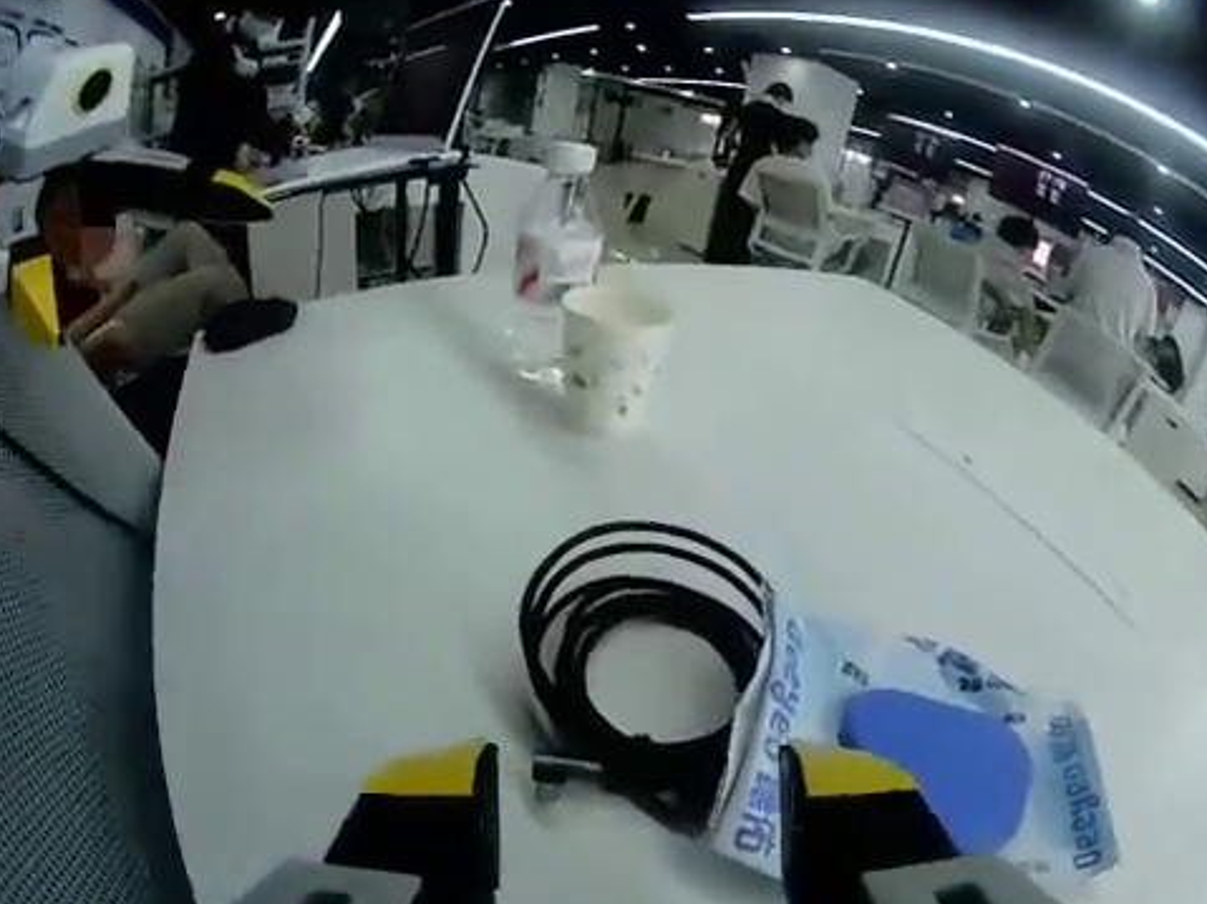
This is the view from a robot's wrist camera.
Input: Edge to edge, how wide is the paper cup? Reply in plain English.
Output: roughly 0.060 metres
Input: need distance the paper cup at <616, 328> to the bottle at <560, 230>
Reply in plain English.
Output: My estimate is 0.093 metres.
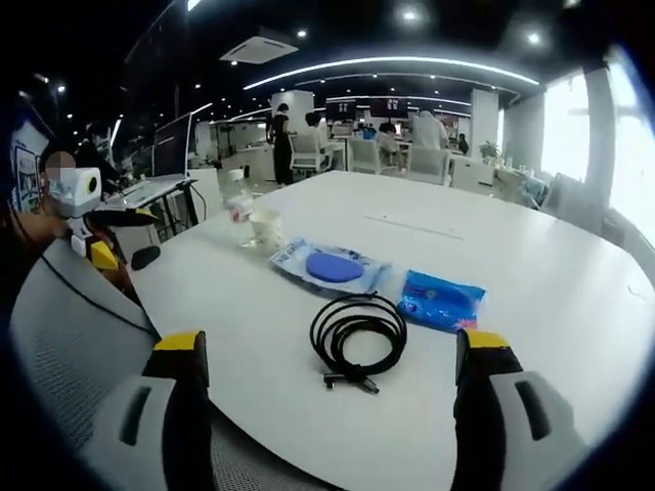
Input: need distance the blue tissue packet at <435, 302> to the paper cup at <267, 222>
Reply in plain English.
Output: My estimate is 0.333 metres.
